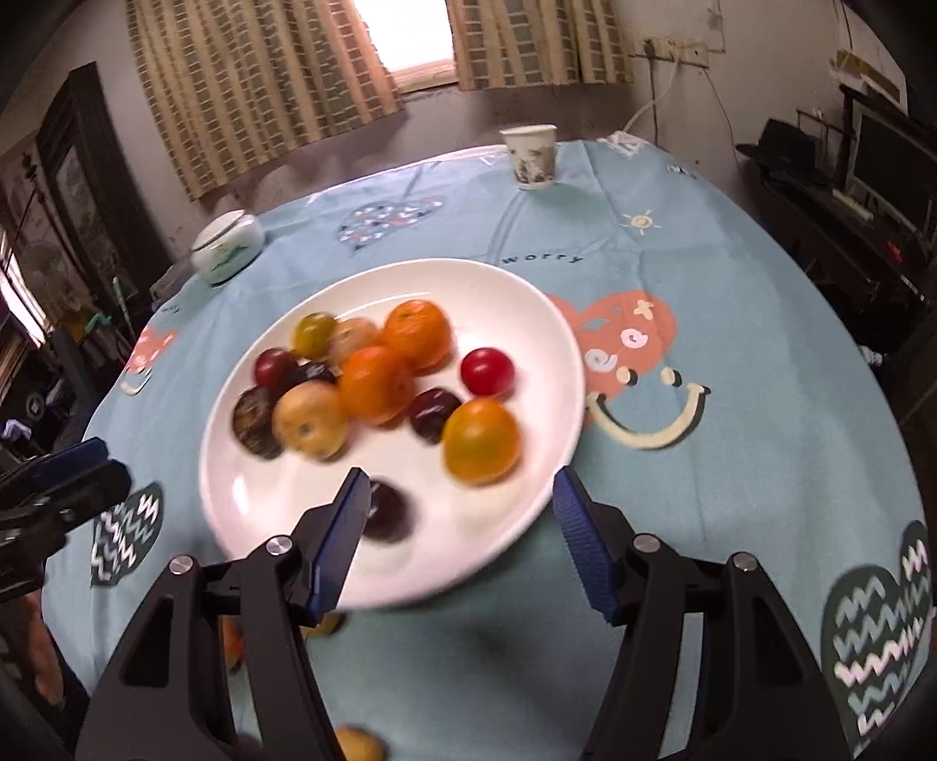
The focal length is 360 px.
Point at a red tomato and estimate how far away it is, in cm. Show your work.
Pixel: (486, 371)
Edges: (460, 371), (514, 371)
Apparent span = 514 - 460 = 54 px
Physical span ~ 3.0 cm
Depth = focal length * physical span / apparent span = 360 * 3.0 / 54 = 20.0 cm
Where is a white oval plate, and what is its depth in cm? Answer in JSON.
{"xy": [252, 497], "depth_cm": 19.7}
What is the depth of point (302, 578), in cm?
6.6
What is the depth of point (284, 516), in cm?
18.9
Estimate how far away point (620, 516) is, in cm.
8.6
